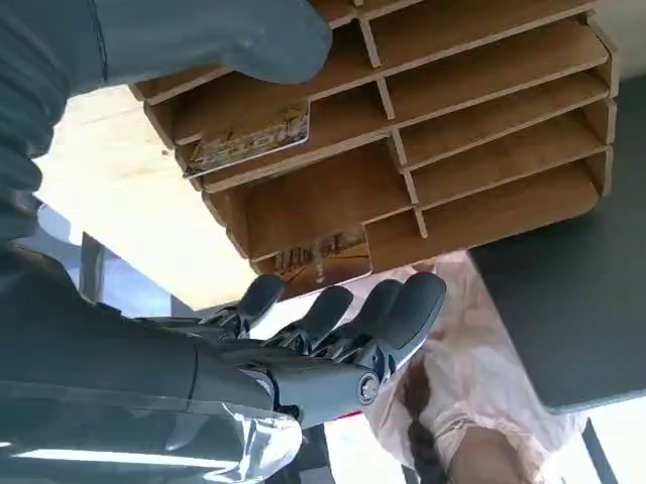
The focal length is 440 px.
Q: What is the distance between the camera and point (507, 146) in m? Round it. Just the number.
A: 0.24
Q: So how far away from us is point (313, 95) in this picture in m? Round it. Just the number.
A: 0.20
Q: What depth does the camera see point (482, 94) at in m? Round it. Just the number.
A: 0.20
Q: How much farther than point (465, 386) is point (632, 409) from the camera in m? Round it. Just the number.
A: 1.97
